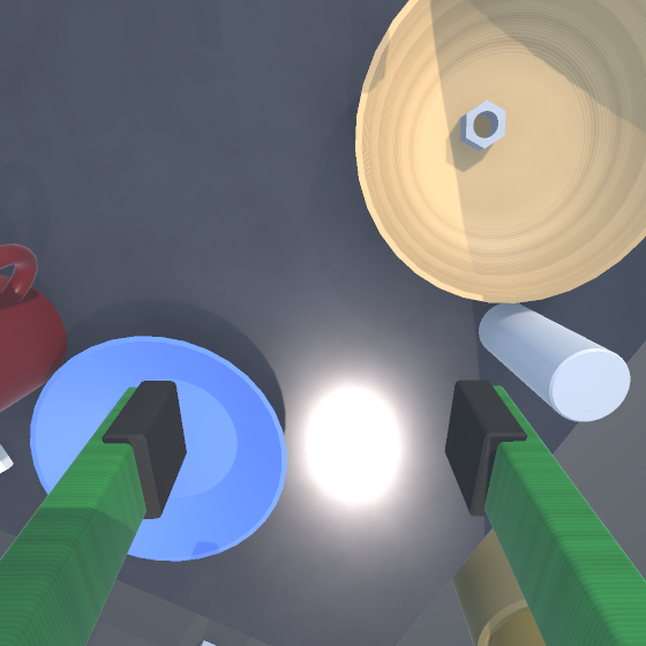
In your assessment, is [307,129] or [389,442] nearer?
[307,129]

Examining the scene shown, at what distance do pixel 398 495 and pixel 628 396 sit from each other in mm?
1125

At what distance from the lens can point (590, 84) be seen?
0.694 ft

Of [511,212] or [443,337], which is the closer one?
[511,212]

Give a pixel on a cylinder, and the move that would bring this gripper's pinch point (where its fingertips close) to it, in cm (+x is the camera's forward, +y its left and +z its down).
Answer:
[556, 362], offset (8.3, -9.7, -0.4)

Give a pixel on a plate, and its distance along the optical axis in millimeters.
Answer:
(216,430), 268 millimeters

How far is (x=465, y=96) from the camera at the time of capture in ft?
0.708

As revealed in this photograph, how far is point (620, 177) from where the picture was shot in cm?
21.6

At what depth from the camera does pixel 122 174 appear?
230 mm

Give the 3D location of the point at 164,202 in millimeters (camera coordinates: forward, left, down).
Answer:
(234, 88, -67)

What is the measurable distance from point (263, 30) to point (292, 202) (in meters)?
0.084

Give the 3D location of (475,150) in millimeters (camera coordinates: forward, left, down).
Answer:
(223, -80, -91)

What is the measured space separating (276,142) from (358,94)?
49 mm

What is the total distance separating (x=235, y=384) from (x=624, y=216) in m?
0.224

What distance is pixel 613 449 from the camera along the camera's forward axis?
3.806ft

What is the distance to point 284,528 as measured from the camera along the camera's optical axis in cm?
29.3

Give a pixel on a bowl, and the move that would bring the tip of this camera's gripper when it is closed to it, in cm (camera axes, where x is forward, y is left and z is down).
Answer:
(545, 162), offset (13.4, -11.9, -10.5)

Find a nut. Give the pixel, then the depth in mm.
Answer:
[495,126], 213 mm

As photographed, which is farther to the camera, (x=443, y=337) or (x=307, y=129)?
(x=443, y=337)

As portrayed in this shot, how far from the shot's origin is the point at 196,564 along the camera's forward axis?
30.2 centimetres

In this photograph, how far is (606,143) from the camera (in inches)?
8.56
